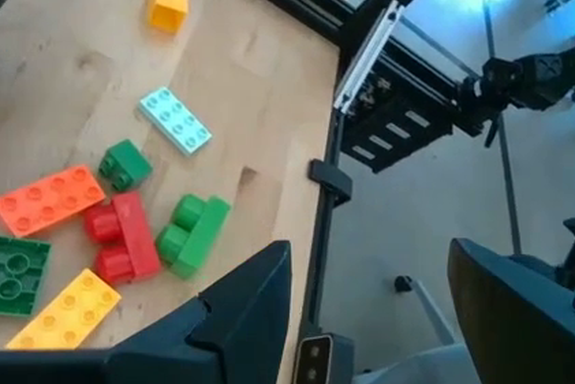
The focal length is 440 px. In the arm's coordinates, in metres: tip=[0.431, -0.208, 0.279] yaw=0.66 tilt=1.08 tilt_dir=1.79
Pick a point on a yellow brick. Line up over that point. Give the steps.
Yellow brick: at (66, 321)
Spot straight below the gripper: (85, 381)
Gap right in the image ≈ -0.025 m
Gap up in the image ≈ 0.031 m
Image right, in the arm's axes = (cos(yaw), sin(yaw)) = (cos(0.66), sin(0.66)) = (0.790, 0.613)
Image up, in the arm's axes = (-sin(yaw), cos(yaw)) = (-0.613, 0.790)
Move = gap right * image right + gap up * image up = -0.025 * (0.790, 0.613) + 0.031 * (-0.613, 0.790) = (-0.039, 0.009) m
New position = tip + move = (0.431, -0.208) + (-0.039, 0.009) = (0.392, -0.199) m
Distance to move = sqrt((-0.039)^2 + 0.009^2) = 0.040 m
Lined up already (within 0.02 m)? 0.040 >= 0.02, so no
